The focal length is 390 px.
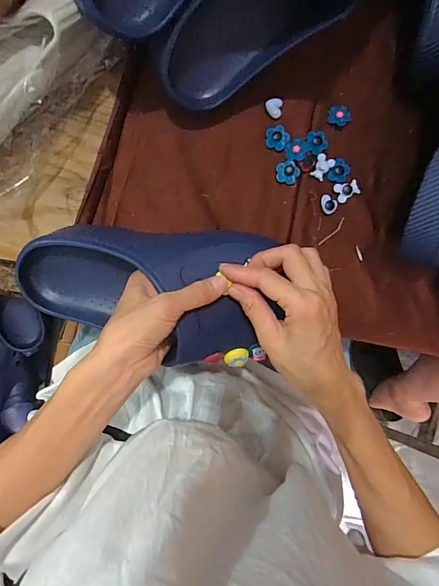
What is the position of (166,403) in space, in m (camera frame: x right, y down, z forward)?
(-0.058, 0.123, 0.435)

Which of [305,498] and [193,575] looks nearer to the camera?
[193,575]

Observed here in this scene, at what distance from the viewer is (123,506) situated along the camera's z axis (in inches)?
9.42

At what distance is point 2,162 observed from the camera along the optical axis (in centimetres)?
38.6

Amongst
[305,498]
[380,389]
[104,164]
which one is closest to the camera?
[305,498]

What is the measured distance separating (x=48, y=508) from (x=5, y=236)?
254 mm

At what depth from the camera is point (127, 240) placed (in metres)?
0.348

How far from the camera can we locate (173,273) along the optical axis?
1.091ft

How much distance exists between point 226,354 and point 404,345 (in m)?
0.235

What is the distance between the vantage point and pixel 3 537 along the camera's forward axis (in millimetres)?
267

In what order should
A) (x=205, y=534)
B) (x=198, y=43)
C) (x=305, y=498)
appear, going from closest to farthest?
(x=205, y=534) → (x=305, y=498) → (x=198, y=43)

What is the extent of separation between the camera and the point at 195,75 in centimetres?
37.6

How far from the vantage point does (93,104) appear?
0.409 meters

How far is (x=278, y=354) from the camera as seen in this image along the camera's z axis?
12.33 inches

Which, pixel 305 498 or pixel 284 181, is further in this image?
pixel 284 181

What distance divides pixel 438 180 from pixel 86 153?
0.343 metres

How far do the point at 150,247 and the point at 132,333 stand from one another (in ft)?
0.280

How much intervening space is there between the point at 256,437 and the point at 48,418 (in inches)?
8.93

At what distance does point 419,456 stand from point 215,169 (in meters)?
1.163

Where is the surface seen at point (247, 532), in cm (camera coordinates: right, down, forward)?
(1.9, 16.8, 27.5)

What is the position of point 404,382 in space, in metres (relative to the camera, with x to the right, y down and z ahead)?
(0.411, 0.199, 0.870)

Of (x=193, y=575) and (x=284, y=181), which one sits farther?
(x=284, y=181)

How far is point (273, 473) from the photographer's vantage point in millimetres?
397
